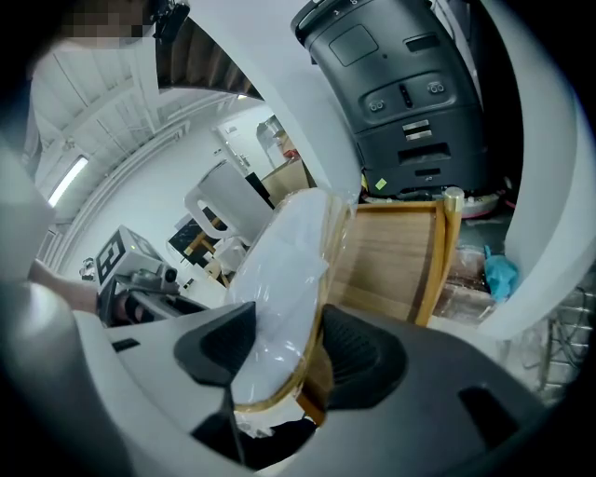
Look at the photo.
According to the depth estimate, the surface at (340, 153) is 69.3 centimeters from the camera.
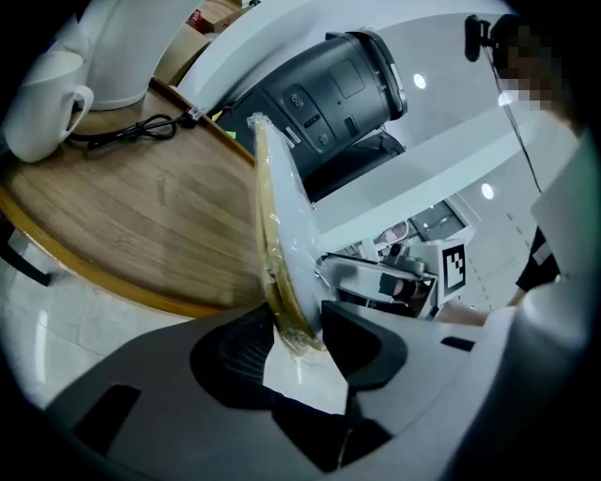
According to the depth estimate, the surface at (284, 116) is 52.5 centimeters from the camera.
